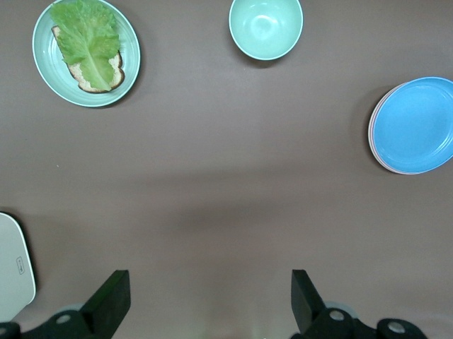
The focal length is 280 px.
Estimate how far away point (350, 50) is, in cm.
55.6
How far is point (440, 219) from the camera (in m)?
0.643
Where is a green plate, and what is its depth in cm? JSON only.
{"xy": [54, 70], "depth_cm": 53.4}
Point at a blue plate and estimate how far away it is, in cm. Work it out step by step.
Location: (411, 133)
Opposite edges: (411, 81), (411, 173)
Span in the image = 173 - 81 = 92 px
Real span ≈ 19.4 cm
Distance from the camera = focal length * real span / span in the image = 280 * 19.4 / 92 = 59.0 cm
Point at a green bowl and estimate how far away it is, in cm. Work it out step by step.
Location: (265, 27)
Opposite edges: (230, 30), (301, 30)
Span in the image = 301 - 230 = 71 px
Real span ≈ 13.1 cm
Distance from the camera = focal length * real span / span in the image = 280 * 13.1 / 71 = 51.7 cm
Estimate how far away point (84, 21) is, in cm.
50.0
